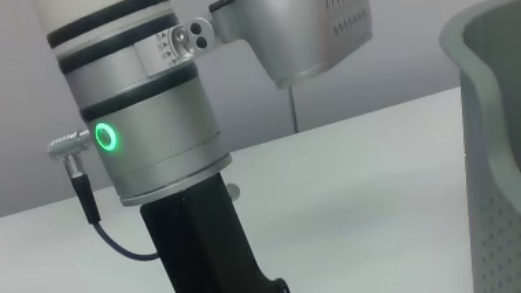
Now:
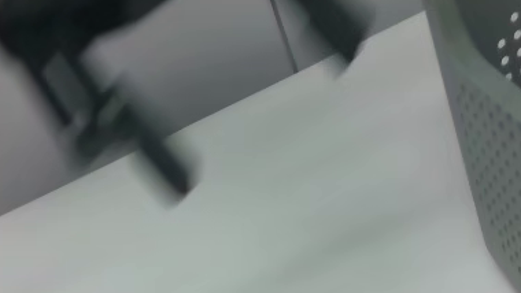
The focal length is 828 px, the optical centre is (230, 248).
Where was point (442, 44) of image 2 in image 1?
[480, 154]
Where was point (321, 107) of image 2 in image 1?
[321, 173]
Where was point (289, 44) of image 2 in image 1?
[293, 98]
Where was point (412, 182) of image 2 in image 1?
[406, 271]
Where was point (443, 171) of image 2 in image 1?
[439, 266]
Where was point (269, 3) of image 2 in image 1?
hidden
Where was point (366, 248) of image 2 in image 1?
out of view
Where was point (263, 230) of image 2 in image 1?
out of view
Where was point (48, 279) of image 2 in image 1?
out of view
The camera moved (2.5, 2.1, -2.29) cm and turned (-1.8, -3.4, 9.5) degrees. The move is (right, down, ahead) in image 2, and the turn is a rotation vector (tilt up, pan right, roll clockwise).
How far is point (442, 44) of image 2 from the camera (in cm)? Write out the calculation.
Match in image 1: (480, 154)
Lens distortion: small
Corrected for the turn = (480, 154) rotated by (1.8, 3.4, -9.5) degrees = (514, 80)
Disparity in x = 514 − 442 = 72 px
Pixels from centre = 514 − 230 = 284 px
Depth = (focal length × move right − pixels from centre × move ahead) / disparity = (828 × 2.5 − 284 × (-2.29)) / 72 = (2070 − (-650.36)) / 72 = 2720.36 / 72 = 37.8 cm
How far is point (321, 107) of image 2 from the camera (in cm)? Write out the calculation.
Match in image 1: (321, 173)
Lens distortion: small
Corrected for the turn = (321, 173) rotated by (1.8, 3.4, -9.5) degrees = (355, 128)
Disparity in x = 355 − 321 = 34 px
Pixels from centre = 355 − 230 = 125 px
Depth = (focal length × move right − pixels from centre × move ahead) / disparity = (828 × 2.5 − 125 × (-2.29)) / 34 = (2070 − (-286.25)) / 34 = 2356.25 / 34 = 69.3 cm
